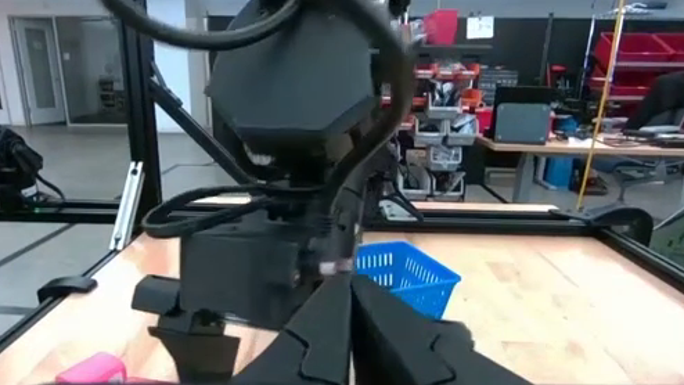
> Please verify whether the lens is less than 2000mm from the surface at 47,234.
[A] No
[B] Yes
A
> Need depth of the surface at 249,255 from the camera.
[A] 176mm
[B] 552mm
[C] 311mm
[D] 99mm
A
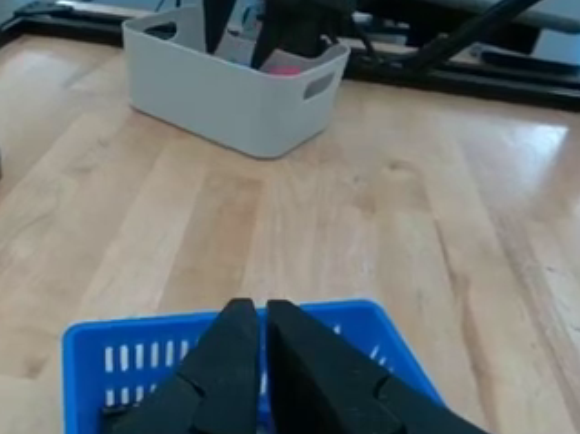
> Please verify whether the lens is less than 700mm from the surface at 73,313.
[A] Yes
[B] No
A
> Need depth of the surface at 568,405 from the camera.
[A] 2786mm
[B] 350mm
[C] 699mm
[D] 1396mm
B
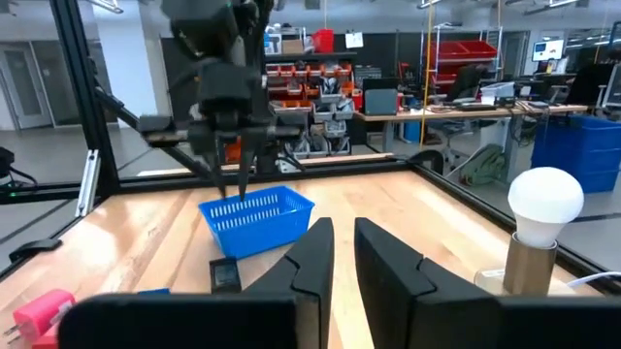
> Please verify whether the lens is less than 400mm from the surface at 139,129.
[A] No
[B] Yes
B
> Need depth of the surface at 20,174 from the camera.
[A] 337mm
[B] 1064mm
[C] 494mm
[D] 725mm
D
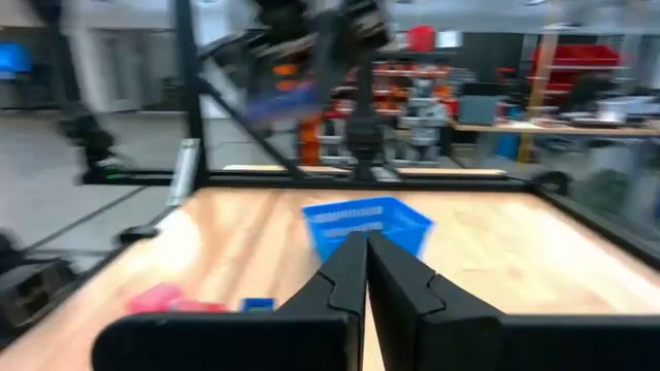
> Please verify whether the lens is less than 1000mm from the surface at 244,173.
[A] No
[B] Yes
B
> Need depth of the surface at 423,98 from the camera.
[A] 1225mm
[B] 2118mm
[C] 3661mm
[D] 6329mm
B
